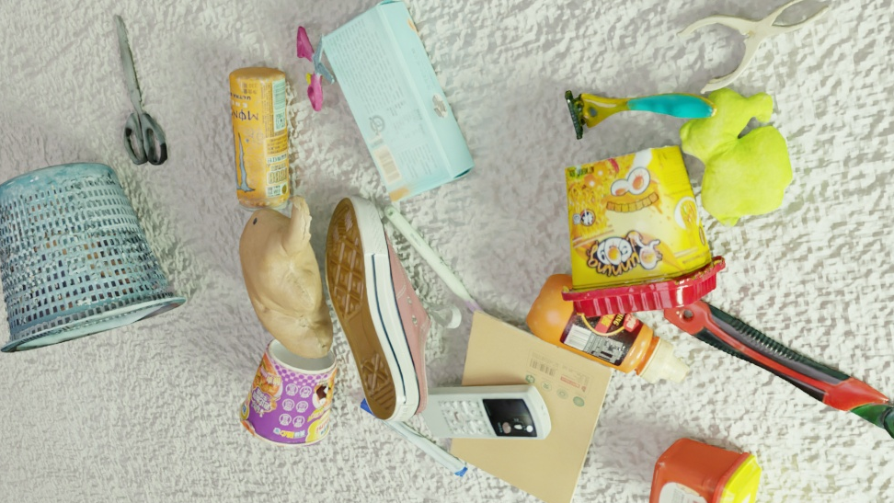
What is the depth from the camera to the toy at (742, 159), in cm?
66.0
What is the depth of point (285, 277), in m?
0.84
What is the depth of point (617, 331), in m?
0.74
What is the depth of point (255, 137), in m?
0.87
